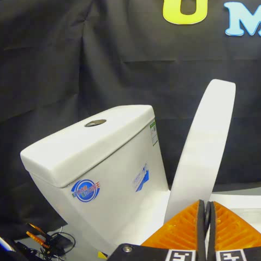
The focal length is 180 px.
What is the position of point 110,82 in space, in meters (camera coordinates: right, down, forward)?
(-0.151, -0.341, 1.115)

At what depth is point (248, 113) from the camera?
902 millimetres

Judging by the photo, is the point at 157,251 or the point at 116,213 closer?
the point at 157,251

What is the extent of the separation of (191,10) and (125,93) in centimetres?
77.1

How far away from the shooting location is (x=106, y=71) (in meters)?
1.099

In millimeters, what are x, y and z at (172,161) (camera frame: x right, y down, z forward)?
(277, 239, 1167)

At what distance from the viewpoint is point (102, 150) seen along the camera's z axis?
293mm

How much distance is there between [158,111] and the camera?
1094 mm

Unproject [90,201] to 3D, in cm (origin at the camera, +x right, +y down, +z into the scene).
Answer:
(-7.6, 12.4, 26.5)

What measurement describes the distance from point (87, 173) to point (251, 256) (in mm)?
245

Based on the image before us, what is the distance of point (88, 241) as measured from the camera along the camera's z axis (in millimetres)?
244

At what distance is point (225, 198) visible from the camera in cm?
45.9

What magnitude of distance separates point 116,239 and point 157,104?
0.919 metres

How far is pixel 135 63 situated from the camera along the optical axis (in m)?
1.056

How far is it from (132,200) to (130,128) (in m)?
0.173

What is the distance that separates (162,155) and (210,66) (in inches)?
28.48

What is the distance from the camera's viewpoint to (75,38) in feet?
3.194

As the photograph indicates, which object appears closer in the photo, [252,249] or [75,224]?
[252,249]

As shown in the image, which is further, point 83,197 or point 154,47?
point 154,47

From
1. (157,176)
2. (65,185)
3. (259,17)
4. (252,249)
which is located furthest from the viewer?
(259,17)

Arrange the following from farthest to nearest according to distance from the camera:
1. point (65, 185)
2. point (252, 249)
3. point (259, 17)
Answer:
point (259, 17) → point (65, 185) → point (252, 249)

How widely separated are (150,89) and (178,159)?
0.550 meters

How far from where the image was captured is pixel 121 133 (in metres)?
0.346
